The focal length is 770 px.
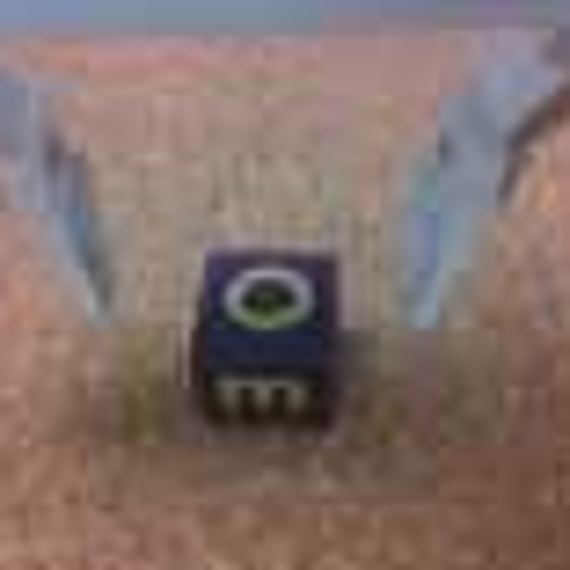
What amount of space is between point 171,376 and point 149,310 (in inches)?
1.00

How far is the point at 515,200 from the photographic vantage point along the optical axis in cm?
25.7

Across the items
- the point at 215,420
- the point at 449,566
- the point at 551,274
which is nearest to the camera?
the point at 449,566

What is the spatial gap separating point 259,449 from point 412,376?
48 mm

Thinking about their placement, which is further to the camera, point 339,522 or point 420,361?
point 420,361

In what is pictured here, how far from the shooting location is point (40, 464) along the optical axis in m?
0.206

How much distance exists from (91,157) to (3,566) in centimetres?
14.7

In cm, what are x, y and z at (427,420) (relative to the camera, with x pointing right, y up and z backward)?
(3.9, -3.7, -20.9)

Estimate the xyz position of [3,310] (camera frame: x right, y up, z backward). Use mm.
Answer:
(-87, -8, -238)

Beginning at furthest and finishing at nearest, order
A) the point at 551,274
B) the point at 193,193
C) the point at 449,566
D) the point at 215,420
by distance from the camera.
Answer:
1. the point at 193,193
2. the point at 551,274
3. the point at 215,420
4. the point at 449,566

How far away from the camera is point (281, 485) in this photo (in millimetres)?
200

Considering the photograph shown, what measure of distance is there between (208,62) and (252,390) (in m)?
0.168

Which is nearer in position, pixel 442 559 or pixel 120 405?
pixel 442 559

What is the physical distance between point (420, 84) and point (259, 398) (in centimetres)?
15.7

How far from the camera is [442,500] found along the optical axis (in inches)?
7.68

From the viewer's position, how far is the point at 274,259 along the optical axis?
0.201 meters

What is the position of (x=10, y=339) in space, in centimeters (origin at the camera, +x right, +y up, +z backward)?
(-8.2, -1.6, -23.1)

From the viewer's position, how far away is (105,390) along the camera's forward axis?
0.219m

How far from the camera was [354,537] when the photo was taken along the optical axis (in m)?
0.190

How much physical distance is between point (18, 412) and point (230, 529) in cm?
7.0

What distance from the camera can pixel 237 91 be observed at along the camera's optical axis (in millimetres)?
300

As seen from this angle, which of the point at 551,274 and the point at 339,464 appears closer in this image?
the point at 339,464

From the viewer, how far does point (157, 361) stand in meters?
0.224
